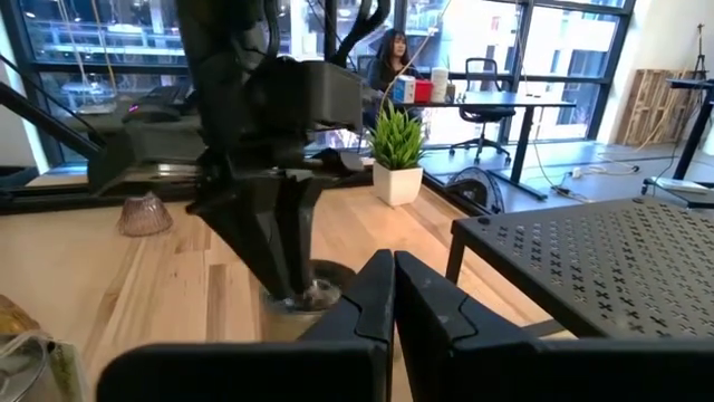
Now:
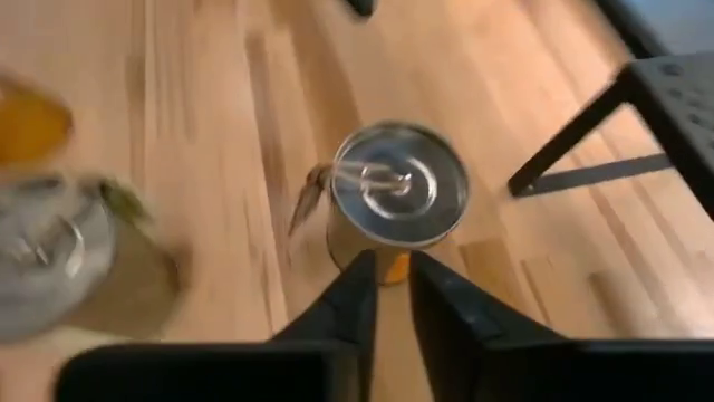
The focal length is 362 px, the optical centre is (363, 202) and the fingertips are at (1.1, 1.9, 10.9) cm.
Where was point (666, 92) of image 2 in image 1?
[479, 230]
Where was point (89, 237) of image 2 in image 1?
[17, 381]
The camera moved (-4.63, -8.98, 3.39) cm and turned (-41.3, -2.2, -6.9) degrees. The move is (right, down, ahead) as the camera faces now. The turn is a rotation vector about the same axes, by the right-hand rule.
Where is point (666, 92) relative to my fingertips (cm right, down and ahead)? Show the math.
Same point in image 1: (479, 230)
Lens distortion: small
Corrected for the turn = (479, 230) rotated by (41.3, 2.2, 6.9) degrees = (537, -50)
Parallax in y = -50 − 92 = -142 px
Pixels from centre = -50 − 202 = -252 px
Depth = (focal length × move down − pixels from centre × move ahead) / parallax = (362 × (-8.98) − (-252) × 3.39) / (-142) = (-3250.76 − (-854.28)) / (-142) = -2396.48 / (-142) = 16.9 cm
Right of the camera ≈ 14.4 cm
Down from the camera ≈ -5.2 cm
Offset = (right, down, depth) − fingertips = (14.4, -5.2, 16.9) − (1.1, 1.9, 10.9) = (13.3, -7.1, 6.0) cm
Between the fingers? no
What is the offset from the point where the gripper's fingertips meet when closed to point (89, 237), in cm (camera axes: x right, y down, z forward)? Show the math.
Same point in image 1: (17, 381)
Lens distortion: small
Corrected for the turn = (17, 381) rotated by (41.3, 2.2, 6.9) degrees = (52, 65)
Parallax in y = 65 − 237 = -172 px
Pixels from centre = 65 − 202 = -137 px
Depth = (focal length × move down − pixels from centre × move ahead) / parallax = (362 × (-8.98) − (-137) × 3.39) / (-172) = (-3250.76 − (-464.43)) / (-172) = -2786.33 / (-172) = 16.2 cm
Right of the camera = (x − centre x) × depth / focal length = (89 − 363) × 16.2 / 362 = -12.3 cm
Down from the camera = (y − centre y) × depth / focal length = (237 − 202) × 16.2 / 362 = 1.6 cm
Offset = (right, down, depth) − fingertips = (-12.3, 1.6, 16.2) − (1.1, 1.9, 10.9) = (-13.4, -0.3, 5.3) cm
Between the fingers? no
